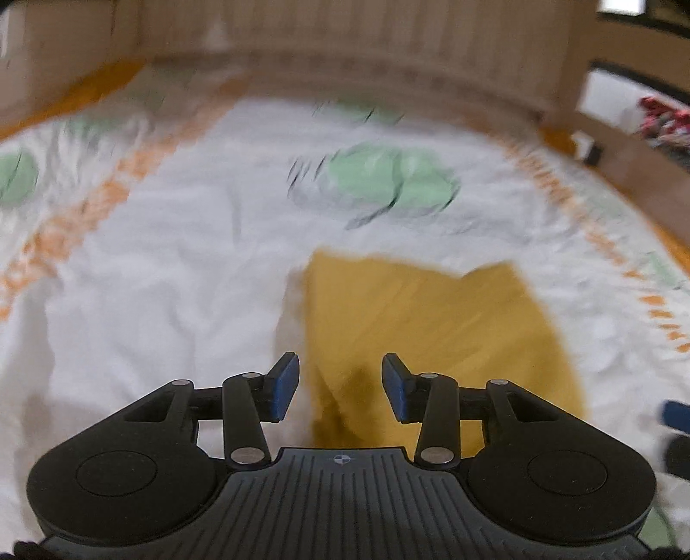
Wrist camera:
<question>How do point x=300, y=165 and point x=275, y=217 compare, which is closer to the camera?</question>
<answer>Point x=275, y=217</answer>
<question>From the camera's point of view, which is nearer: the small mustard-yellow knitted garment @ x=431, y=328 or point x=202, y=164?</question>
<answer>The small mustard-yellow knitted garment @ x=431, y=328</answer>
